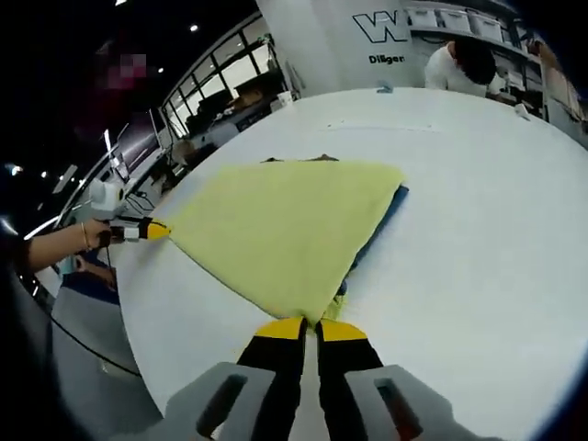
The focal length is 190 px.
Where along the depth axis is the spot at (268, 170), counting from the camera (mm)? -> 314 mm
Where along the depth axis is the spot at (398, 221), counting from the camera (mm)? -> 174 mm
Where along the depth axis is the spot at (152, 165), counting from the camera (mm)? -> 515 mm
